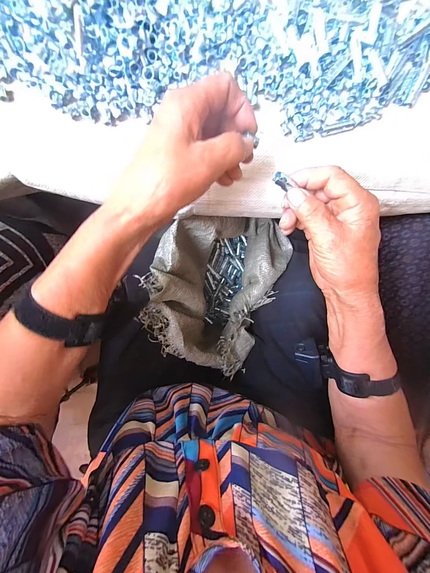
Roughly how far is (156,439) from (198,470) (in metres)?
0.051

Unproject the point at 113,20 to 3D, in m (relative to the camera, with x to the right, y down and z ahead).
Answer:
(-0.100, -0.262, 0.224)

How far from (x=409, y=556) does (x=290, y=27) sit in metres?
0.483

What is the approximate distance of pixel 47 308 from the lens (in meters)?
0.175

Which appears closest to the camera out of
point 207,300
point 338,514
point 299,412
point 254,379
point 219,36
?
point 338,514

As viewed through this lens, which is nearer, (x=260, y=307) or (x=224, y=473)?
(x=224, y=473)

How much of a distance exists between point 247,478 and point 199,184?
0.258m

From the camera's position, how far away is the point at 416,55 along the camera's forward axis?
0.863ft

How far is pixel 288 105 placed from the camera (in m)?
0.255

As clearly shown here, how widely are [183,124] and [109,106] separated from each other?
0.151m

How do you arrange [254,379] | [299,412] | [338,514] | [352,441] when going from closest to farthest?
1. [338,514]
2. [352,441]
3. [299,412]
4. [254,379]

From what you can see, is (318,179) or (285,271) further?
(285,271)

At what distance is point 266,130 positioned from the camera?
0.262m

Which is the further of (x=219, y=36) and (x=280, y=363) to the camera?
(x=280, y=363)

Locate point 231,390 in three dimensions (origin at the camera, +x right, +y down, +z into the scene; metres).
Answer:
(0.027, 0.174, 0.383)

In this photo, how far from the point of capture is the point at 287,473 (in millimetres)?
212

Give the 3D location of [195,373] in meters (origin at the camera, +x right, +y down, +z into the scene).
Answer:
(-0.033, 0.146, 0.385)

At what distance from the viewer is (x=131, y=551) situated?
0.152 meters

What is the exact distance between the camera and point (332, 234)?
7.68 inches

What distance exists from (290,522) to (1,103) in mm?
482

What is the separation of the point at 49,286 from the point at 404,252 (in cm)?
42.4

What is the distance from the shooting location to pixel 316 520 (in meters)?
0.175

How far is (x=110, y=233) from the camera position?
0.168m
